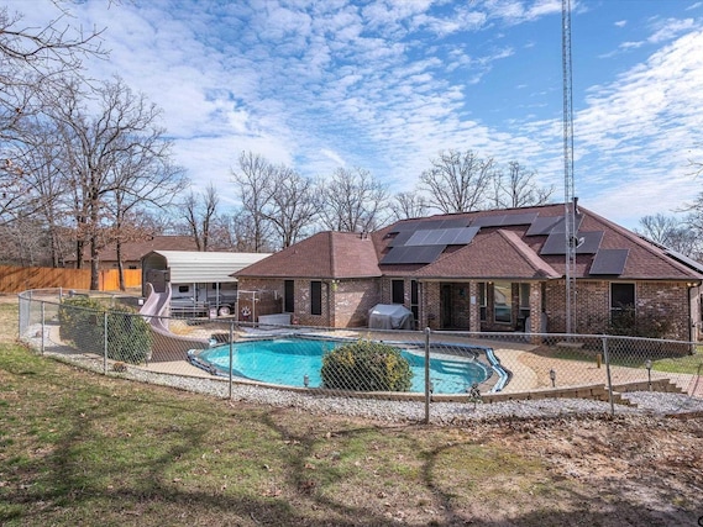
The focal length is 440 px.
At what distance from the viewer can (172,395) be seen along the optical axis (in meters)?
7.49

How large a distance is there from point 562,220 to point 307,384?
15.5 metres

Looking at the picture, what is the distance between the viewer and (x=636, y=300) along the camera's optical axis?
50.0 feet

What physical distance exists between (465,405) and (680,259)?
48.3 ft

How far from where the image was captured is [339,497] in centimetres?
397

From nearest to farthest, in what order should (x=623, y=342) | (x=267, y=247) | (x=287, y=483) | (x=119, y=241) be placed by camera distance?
1. (x=287, y=483)
2. (x=623, y=342)
3. (x=119, y=241)
4. (x=267, y=247)

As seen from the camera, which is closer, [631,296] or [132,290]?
[631,296]

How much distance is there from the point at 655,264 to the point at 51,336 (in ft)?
67.8

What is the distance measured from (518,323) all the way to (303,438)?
14.1 meters

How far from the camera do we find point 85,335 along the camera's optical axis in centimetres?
1265

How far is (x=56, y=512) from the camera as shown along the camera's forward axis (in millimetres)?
3590

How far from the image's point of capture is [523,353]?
47.0ft

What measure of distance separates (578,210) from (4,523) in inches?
840

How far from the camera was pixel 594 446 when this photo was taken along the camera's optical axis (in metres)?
5.36

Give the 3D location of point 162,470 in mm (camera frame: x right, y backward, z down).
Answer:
(-1864, -4408, 2049)

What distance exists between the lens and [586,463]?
4836mm

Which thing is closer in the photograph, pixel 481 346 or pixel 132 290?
pixel 481 346

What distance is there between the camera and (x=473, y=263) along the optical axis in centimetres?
1790

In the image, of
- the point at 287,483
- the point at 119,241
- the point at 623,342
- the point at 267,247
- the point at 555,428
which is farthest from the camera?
the point at 267,247

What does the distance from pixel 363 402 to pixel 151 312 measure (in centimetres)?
1395

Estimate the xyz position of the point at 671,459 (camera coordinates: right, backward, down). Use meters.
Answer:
(3.61, -4.92, 2.22)

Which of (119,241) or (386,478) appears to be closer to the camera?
(386,478)

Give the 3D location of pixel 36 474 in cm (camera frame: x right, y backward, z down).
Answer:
(-300, -428, 201)
